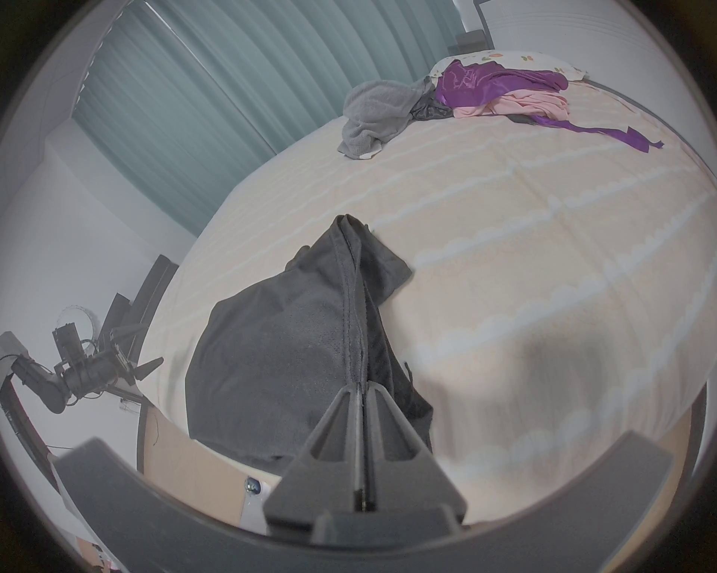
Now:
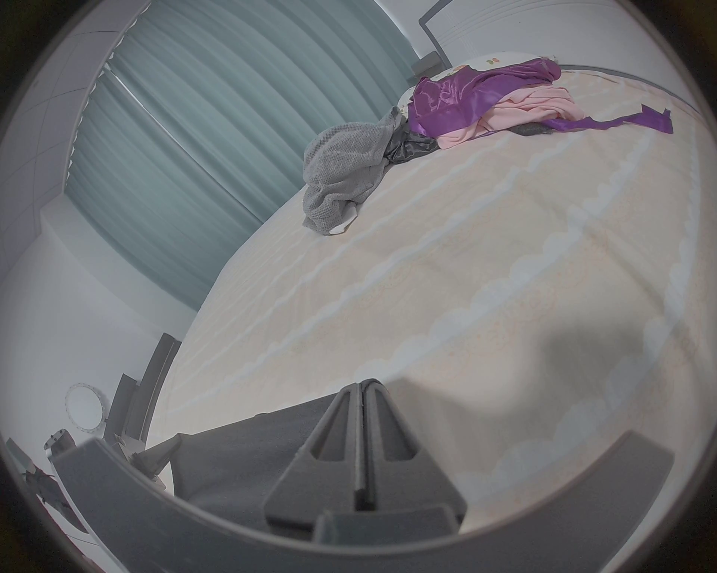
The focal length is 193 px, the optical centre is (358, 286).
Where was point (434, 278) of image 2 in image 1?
[425, 181]
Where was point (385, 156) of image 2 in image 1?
[411, 112]
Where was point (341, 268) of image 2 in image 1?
[368, 177]
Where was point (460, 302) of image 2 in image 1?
[436, 190]
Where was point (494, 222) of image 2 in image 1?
[466, 162]
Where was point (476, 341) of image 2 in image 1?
[440, 203]
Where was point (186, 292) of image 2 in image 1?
[188, 216]
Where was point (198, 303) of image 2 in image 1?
[199, 227]
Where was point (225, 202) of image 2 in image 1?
[243, 128]
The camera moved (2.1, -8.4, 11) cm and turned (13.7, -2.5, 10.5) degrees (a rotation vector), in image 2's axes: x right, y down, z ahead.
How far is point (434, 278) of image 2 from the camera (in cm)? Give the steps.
In image 1: (425, 181)
Lens distortion: too large to triangulate
Depth by eye ≈ 12.6 cm
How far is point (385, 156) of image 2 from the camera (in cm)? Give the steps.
In image 1: (411, 112)
Lens distortion: too large to triangulate
Depth by eye ≈ 31.4 cm
